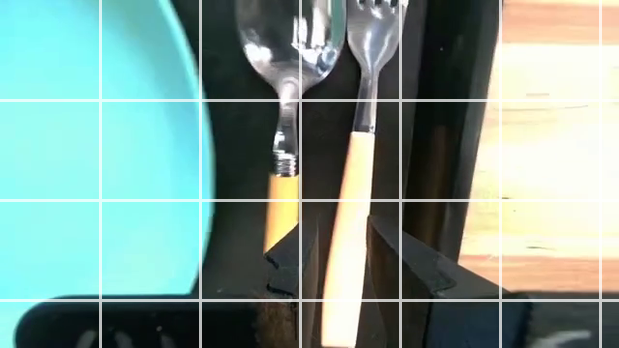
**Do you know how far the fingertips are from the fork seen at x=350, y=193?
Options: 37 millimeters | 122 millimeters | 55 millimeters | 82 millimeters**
37 millimeters

